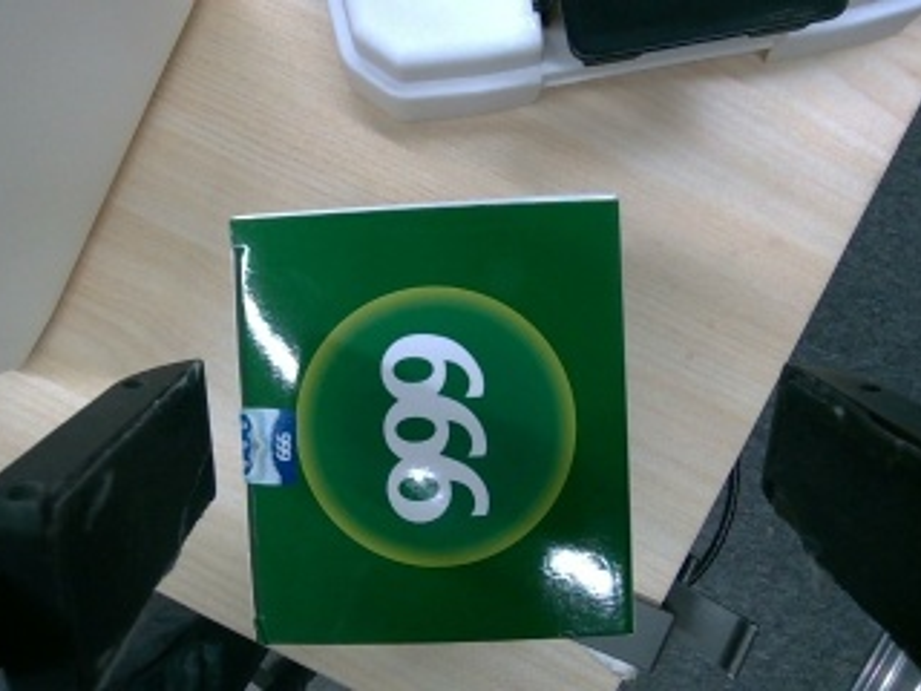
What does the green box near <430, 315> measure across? Approx. 2.9 inches.
